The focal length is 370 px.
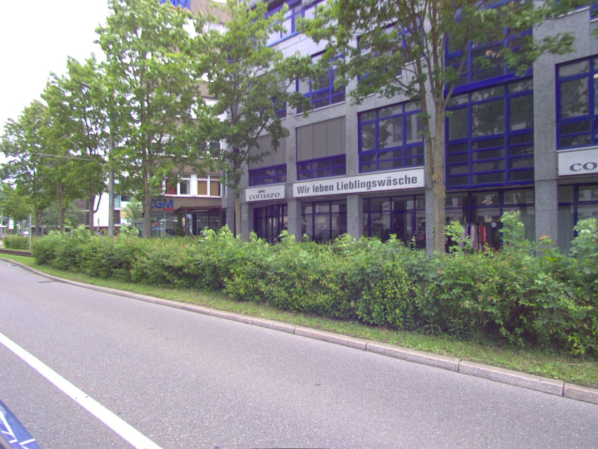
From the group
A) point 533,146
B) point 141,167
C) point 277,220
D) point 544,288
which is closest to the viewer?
point 544,288

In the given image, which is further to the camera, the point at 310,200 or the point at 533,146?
the point at 310,200

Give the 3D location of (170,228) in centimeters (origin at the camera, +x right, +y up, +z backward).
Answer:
(-1102, -32, -3191)

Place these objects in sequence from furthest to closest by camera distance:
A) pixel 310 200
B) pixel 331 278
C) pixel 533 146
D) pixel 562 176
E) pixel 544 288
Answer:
pixel 310 200 → pixel 533 146 → pixel 562 176 → pixel 331 278 → pixel 544 288

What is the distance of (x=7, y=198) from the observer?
65.7 meters

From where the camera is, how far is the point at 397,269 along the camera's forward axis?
5409 millimetres

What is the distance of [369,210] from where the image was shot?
19.7 metres

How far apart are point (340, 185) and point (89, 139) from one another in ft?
59.2

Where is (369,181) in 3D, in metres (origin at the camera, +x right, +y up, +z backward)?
(3.09, 1.83, -16.48)

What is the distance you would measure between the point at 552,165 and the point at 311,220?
16.5 metres

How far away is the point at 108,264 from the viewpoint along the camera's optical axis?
1117 centimetres

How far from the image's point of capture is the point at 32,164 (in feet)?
109

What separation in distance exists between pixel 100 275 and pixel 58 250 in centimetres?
364

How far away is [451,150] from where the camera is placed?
15.0 metres

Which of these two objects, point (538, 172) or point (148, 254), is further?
point (538, 172)

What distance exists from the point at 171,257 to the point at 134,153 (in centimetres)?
1405

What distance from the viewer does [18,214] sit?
6898 centimetres

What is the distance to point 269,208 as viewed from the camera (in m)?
25.6

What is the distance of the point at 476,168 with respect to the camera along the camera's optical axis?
14465 mm

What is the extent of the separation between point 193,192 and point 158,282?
77.5 ft

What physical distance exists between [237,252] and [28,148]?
35003 mm

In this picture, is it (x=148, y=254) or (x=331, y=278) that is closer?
(x=331, y=278)

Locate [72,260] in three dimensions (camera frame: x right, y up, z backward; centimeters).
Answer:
(-831, -127, -1353)
